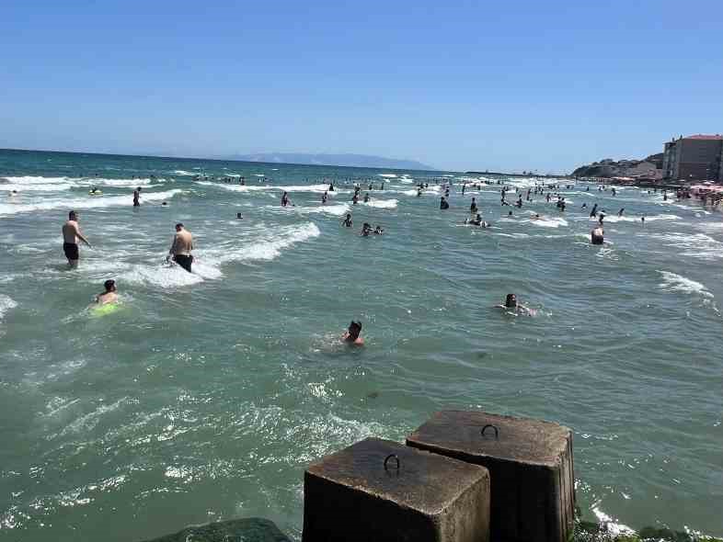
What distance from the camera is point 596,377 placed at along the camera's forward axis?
10671 mm

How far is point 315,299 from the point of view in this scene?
15.4 m

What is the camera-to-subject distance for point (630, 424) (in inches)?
344

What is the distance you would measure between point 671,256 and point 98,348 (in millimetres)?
23812

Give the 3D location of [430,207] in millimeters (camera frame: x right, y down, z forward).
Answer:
(5312, -5308, 55146)

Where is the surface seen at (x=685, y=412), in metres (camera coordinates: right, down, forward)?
(4.12, 1.77, 9.37)

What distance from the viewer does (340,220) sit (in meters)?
39.8

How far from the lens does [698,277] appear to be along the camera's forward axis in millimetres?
22026

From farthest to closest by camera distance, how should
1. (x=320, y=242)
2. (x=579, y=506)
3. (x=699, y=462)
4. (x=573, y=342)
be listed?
(x=320, y=242) → (x=573, y=342) → (x=699, y=462) → (x=579, y=506)

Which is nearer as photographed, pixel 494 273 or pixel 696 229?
pixel 494 273

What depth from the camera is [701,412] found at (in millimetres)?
9396

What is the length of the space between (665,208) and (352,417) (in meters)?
67.1

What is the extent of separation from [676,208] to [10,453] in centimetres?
6925

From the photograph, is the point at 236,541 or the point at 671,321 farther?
the point at 671,321

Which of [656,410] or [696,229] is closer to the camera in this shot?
[656,410]

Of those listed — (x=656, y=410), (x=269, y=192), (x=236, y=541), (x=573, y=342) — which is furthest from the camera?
(x=269, y=192)

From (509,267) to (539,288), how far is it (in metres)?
3.92

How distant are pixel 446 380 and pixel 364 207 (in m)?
42.0

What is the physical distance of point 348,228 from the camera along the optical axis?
33.3 metres

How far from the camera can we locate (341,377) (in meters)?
9.91

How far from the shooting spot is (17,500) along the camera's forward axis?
5821 mm

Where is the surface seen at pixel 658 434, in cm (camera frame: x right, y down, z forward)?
(340, 187, 847)

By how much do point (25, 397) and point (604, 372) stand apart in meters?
8.34
